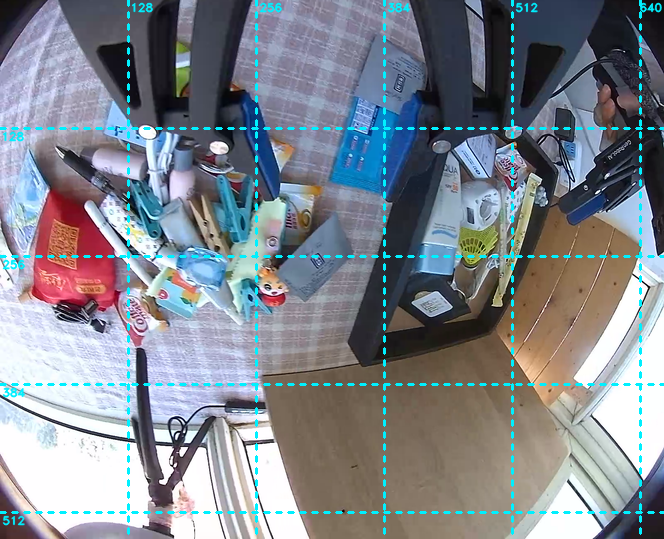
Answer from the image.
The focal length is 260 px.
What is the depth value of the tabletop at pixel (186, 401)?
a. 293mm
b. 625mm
a

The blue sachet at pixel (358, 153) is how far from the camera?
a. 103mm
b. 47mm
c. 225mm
c

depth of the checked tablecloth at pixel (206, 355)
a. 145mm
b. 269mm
b

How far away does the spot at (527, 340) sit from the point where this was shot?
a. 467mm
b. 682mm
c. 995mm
a

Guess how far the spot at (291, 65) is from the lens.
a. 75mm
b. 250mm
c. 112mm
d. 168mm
d

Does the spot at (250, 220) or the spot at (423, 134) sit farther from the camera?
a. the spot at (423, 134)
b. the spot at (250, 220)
b

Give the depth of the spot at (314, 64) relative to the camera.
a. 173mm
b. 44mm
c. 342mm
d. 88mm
a

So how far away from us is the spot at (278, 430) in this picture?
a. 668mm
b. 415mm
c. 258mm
c

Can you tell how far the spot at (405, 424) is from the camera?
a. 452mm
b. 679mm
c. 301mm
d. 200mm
c

